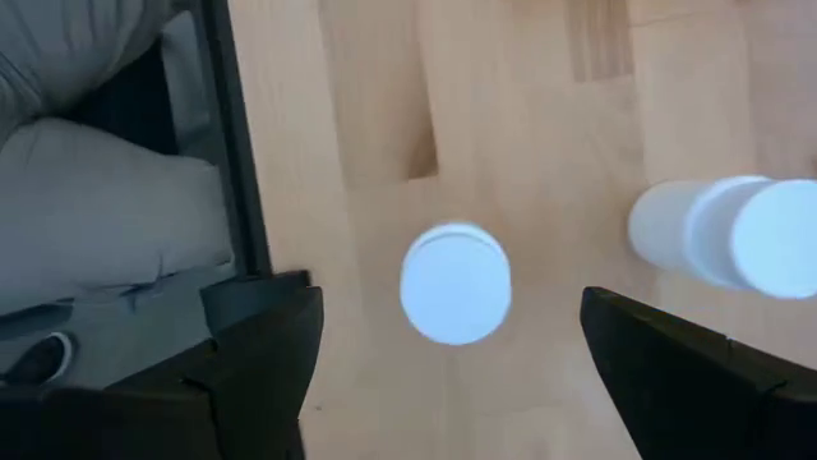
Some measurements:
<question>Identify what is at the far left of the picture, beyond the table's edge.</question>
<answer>A seated person's legs in grey trousers</answer>
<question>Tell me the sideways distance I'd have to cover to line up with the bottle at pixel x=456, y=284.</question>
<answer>right 0.4 cm</answer>
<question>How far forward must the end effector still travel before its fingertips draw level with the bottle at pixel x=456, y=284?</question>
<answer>2.0 cm</answer>
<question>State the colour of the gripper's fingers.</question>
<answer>The gripper's fingers are black.</answer>
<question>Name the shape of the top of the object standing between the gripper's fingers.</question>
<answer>Round, like a circle.</answer>
